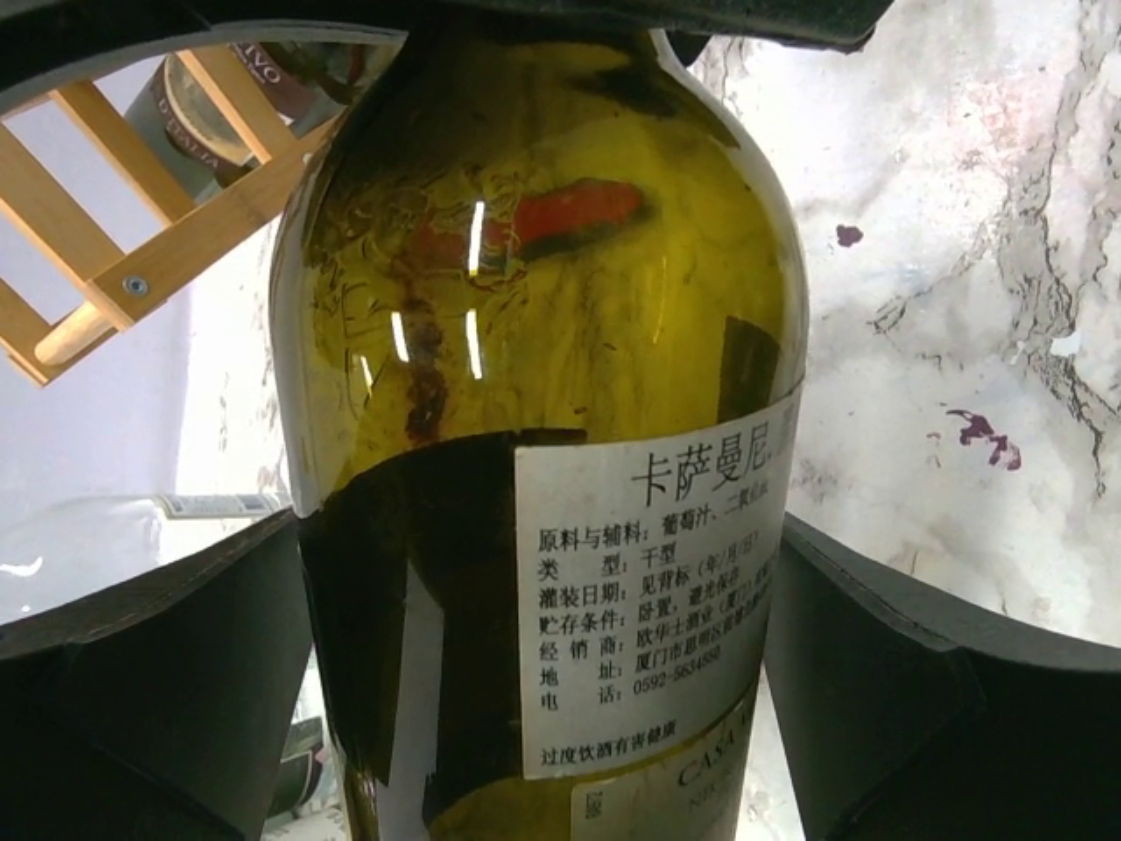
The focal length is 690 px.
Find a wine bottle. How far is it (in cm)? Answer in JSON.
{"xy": [538, 314], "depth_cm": 7.1}
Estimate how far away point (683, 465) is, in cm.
7.5
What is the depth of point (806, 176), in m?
0.252
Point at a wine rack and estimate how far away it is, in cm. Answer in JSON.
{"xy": [123, 284], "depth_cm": 24.6}
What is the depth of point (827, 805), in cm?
10.2
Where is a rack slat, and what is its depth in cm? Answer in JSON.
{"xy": [216, 69], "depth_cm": 29.4}
